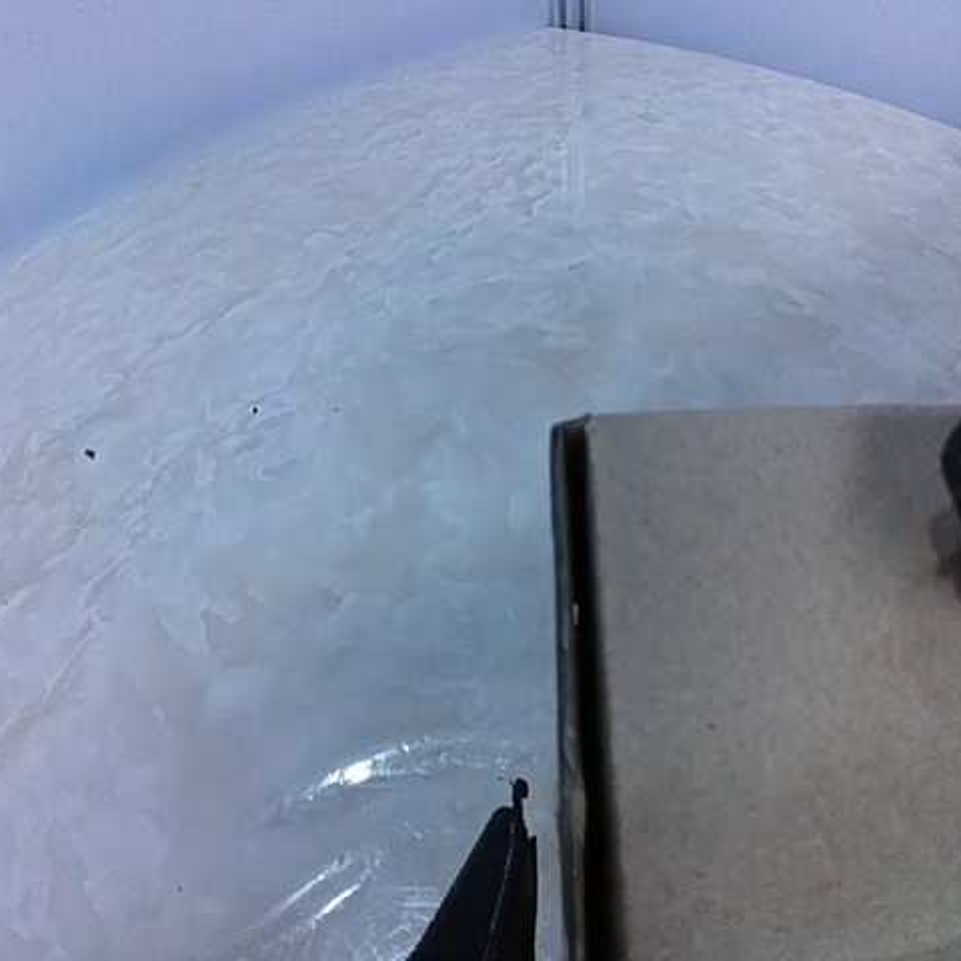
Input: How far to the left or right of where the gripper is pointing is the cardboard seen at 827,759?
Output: 0.017 m to the right
